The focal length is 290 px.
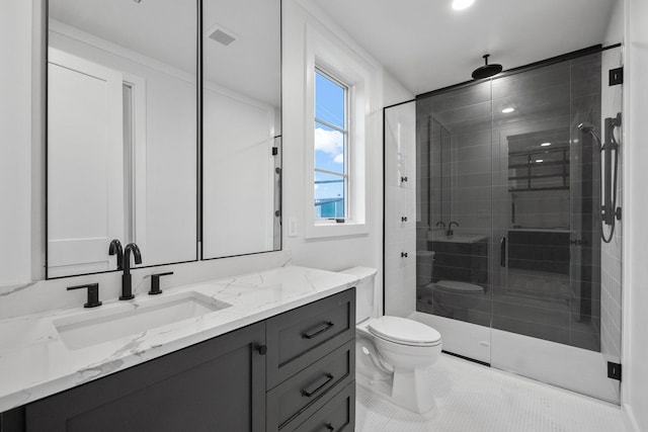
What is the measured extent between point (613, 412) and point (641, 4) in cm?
222

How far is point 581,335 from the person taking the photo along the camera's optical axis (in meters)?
2.11

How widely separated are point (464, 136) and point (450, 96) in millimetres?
388

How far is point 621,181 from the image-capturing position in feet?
5.57

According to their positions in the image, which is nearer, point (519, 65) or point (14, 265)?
point (14, 265)

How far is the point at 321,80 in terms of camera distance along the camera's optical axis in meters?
2.33

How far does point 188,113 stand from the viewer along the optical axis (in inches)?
52.5

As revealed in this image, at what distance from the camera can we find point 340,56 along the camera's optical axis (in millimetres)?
2221

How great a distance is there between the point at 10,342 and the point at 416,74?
128 inches

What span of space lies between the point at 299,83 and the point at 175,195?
1.07 metres

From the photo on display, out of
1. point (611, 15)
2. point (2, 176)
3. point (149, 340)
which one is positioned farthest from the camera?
point (611, 15)

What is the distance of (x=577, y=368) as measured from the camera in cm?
202

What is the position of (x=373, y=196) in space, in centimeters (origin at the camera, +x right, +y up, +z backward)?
(44, 17, -258)

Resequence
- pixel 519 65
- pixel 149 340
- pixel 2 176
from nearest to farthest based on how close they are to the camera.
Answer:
1. pixel 149 340
2. pixel 2 176
3. pixel 519 65

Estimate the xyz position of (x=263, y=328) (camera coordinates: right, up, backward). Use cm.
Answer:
(-20, -36, -94)

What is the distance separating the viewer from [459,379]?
2.09 m

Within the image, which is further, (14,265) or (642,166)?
(642,166)

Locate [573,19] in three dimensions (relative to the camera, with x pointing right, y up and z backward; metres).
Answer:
(1.75, 1.38, -2.03)

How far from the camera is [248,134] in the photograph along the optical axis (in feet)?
5.18

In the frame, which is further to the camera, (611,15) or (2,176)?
(611,15)

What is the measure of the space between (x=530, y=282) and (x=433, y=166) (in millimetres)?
1286

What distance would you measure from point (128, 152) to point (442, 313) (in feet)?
9.00

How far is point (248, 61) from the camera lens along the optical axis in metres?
1.59
